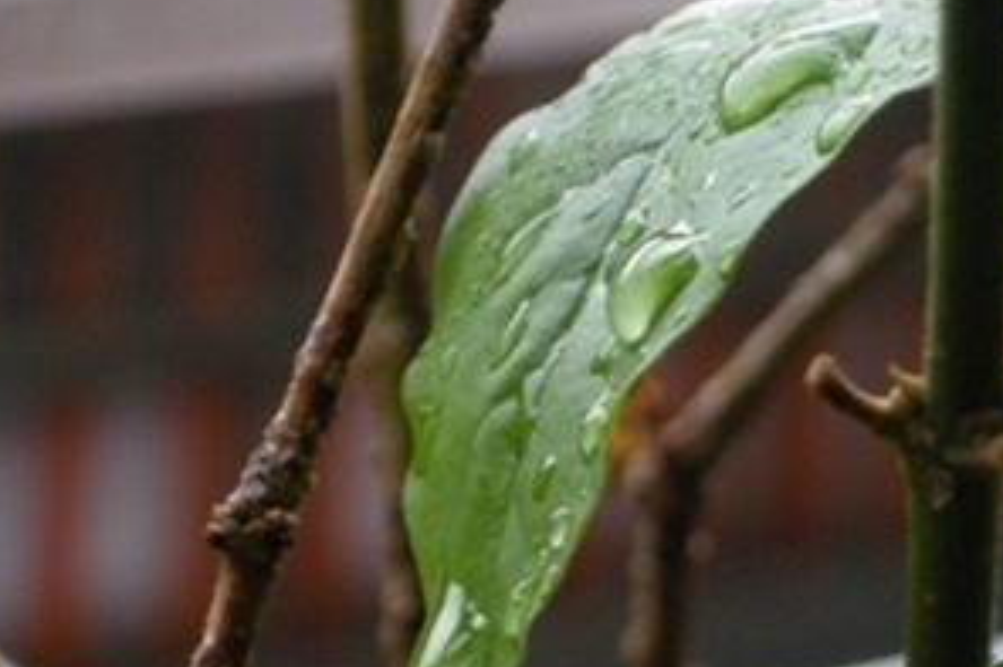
range the large green leaf located at (615, 289) to the water droplet on leaf located at (787, 69) = 25 mm.
the point at (987, 286) distance from lens = 289 mm.
depth to the large green leaf located at (615, 289) = 323 mm.
depth at the water droplet on leaf located at (787, 69) = 334 mm.
